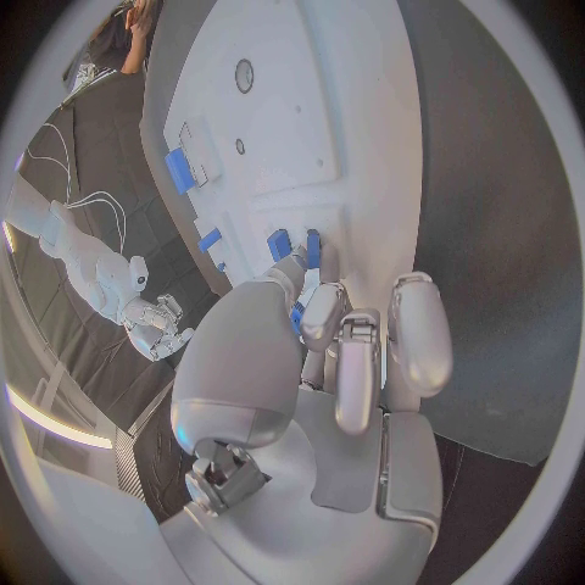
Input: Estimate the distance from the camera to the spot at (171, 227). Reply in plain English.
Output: Looking through the camera, the spot at (171, 227) is about 878 mm away.
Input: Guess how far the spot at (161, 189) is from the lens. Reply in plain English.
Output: From the lens, the spot at (161, 189) is about 431 mm away.
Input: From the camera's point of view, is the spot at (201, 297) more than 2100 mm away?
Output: no
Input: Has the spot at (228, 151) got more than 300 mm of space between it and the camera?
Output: no
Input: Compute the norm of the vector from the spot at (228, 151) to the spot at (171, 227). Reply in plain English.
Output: The direct distance between the spot at (228, 151) and the spot at (171, 227) works out to 1080 mm.
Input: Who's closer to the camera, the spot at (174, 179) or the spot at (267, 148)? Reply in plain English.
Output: Between the spot at (174, 179) and the spot at (267, 148), the lens is nearest to the spot at (267, 148).
